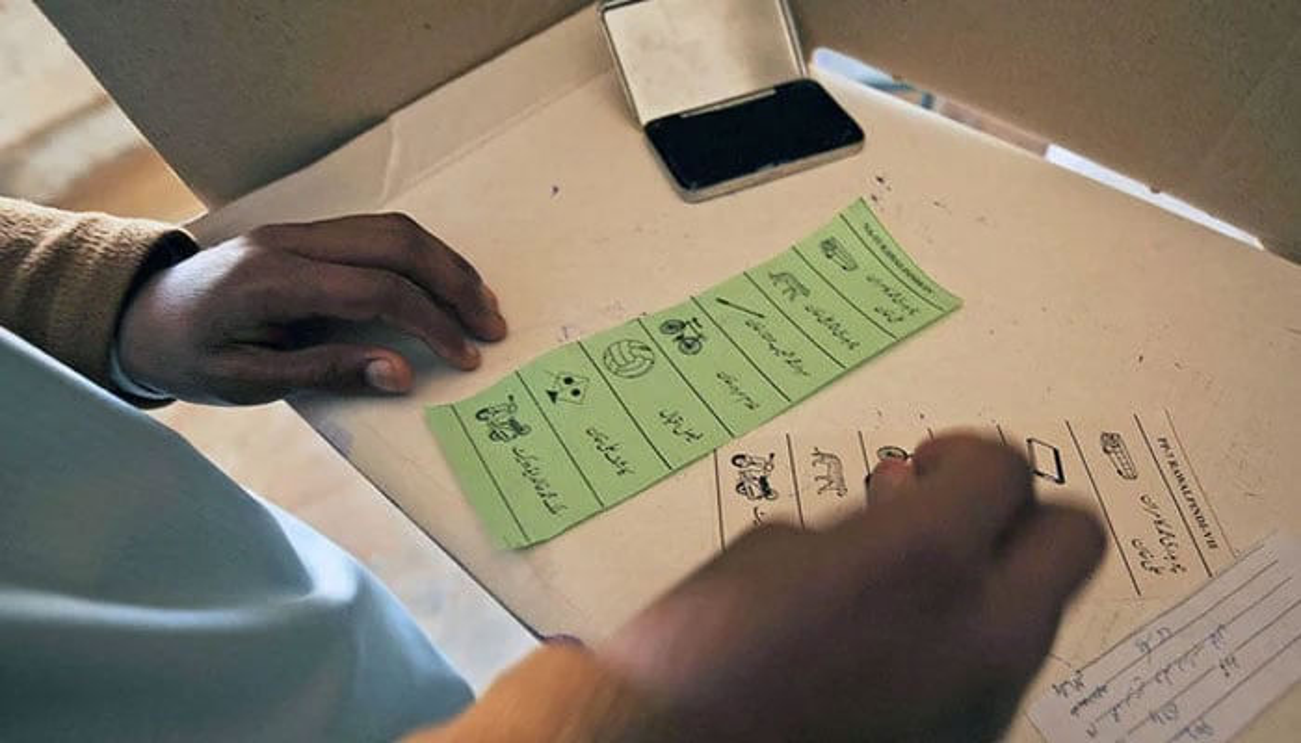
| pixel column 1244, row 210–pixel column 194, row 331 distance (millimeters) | 453 |
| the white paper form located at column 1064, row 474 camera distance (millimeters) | 528 |
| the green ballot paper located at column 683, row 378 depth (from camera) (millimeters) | 571 |
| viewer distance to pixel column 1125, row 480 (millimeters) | 527 |
